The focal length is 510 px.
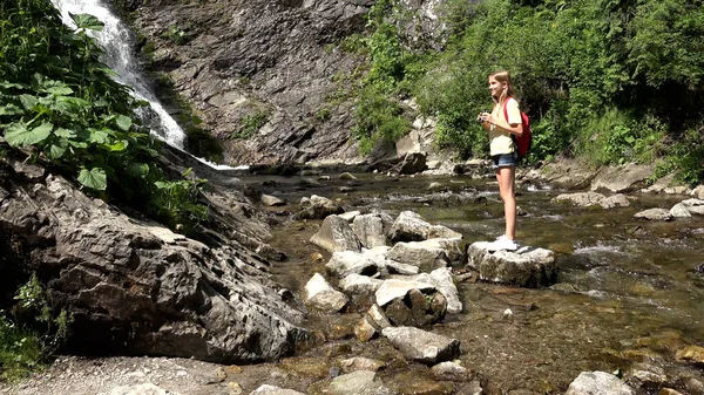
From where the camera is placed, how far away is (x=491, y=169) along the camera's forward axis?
16984 mm

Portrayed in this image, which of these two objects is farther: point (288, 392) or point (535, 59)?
point (535, 59)

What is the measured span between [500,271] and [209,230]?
3344 mm

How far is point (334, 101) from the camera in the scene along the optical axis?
92.8ft

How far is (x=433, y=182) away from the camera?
15.0 metres

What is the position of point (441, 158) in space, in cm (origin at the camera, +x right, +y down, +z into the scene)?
(350, -151, 1983)

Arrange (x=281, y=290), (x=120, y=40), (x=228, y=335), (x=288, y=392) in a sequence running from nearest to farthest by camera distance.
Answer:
1. (x=288, y=392)
2. (x=228, y=335)
3. (x=281, y=290)
4. (x=120, y=40)

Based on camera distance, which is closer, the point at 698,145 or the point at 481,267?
the point at 481,267

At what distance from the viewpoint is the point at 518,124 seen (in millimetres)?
5324

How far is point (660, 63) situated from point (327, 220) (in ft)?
32.5

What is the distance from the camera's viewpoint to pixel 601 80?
15.2 meters

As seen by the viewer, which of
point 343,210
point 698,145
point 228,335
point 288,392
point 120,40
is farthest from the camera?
point 120,40

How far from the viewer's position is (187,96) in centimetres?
3061

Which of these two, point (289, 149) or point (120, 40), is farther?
point (120, 40)

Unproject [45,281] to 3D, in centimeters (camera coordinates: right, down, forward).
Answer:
(-207, 57, 344)

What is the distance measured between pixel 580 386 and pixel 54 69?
16.6 ft

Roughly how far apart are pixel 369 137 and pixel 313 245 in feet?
57.3

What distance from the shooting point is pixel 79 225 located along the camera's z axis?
359cm

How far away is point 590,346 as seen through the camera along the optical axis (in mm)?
3914

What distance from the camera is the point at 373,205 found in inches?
437

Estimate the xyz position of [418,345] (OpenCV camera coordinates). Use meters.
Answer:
(0.48, 1.08, 3.72)

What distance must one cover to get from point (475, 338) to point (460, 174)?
1335 centimetres

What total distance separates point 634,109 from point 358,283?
41.1ft
